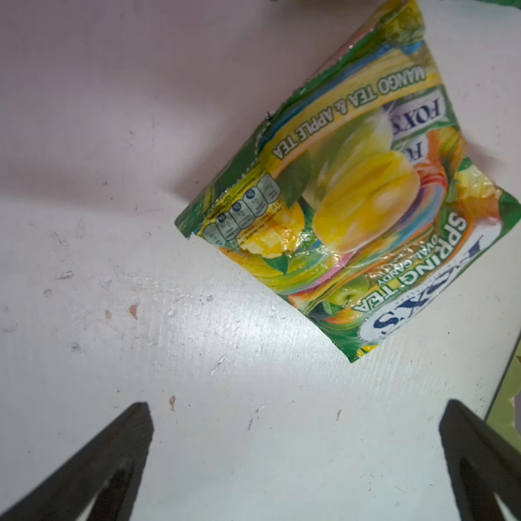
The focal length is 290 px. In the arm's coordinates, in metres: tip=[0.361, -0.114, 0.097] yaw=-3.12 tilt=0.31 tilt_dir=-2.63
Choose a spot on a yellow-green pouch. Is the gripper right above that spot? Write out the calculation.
Yellow-green pouch: at (350, 202)
Going straight down, the gripper lands at: (248, 301)
Offset right in the image: about 0.041 m
Offset up in the image: about 0.059 m
Image right, in the arm's axes = (cos(yaw), sin(yaw)) = (cos(-3.12), sin(-3.12)) = (-1.000, -0.022)
Image up, in the arm's axes = (-sin(yaw), cos(yaw)) = (0.022, -1.000)
Move = offset right * image right + offset up * image up = 0.041 * (-1.000, -0.022) + 0.059 * (0.022, -1.000) = (-0.040, -0.060) m
New position = tip + move = (0.361, -0.114) + (-0.040, -0.060) = (0.321, -0.174) m
Distance to move = sqrt((-0.040)^2 + (-0.060)^2) = 0.072 m
Lined up (within 0.02 m)? 0.072 >= 0.02, so no
